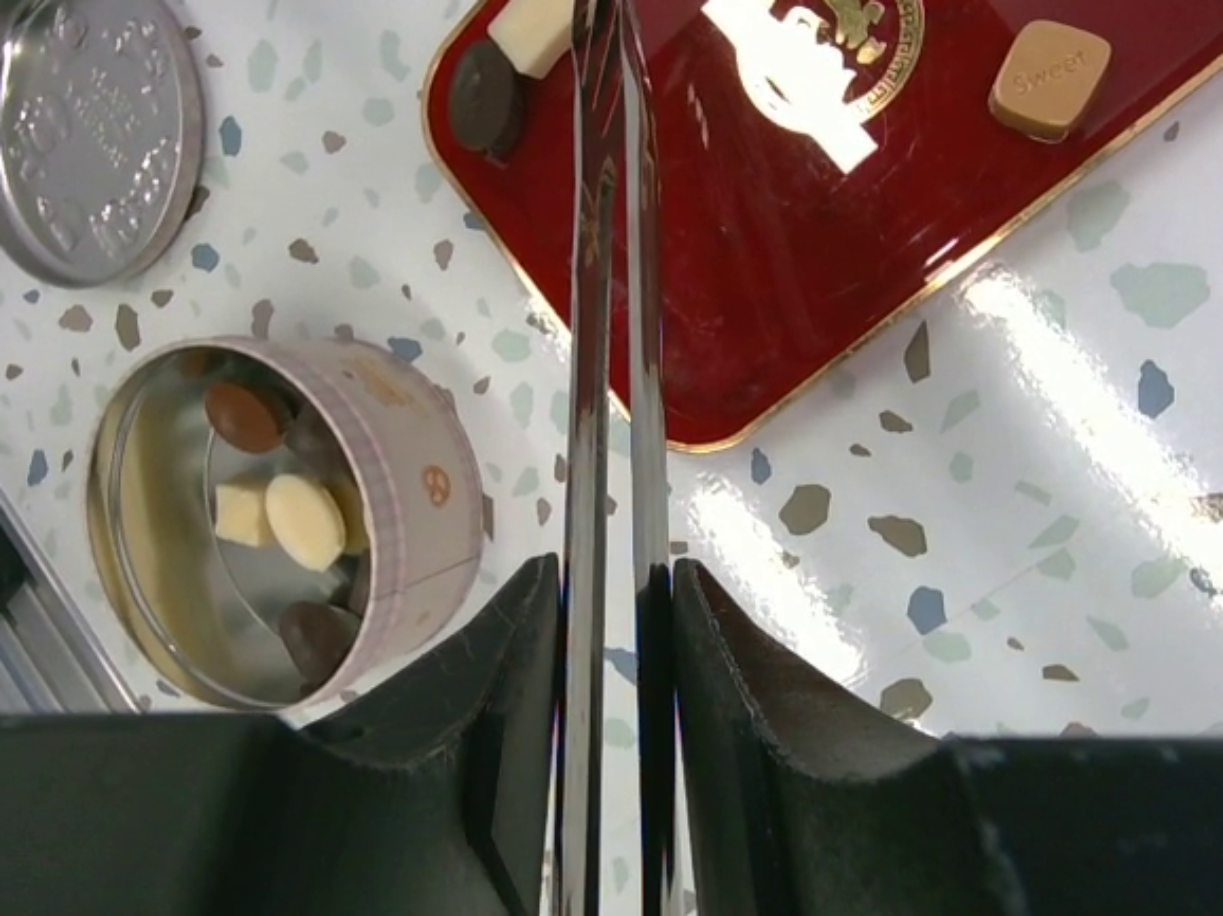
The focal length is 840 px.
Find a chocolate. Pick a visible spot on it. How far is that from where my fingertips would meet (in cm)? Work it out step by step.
Where the fingertips would meet: pixel (616, 578), depth ≈ 14.9 cm
Chocolate: pixel (487, 106), depth ≈ 27.4 cm
Forward = object depth − fingertip depth = 27.4 − 14.9 = 12.5 cm
Right of the fingertips ≈ -4.4 cm
Down from the fingertips ≈ -14.1 cm
Distance = √(forward² + right² + down²) = √(12.5² + (-4.4)² + (-14.1)²) = 19.3 cm
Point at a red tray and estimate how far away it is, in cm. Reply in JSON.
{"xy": [792, 254], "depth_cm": 26.4}
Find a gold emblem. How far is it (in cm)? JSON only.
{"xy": [877, 32], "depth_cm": 24.6}
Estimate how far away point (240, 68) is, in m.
0.335
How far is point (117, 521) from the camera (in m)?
0.318
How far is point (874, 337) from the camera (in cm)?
25.2
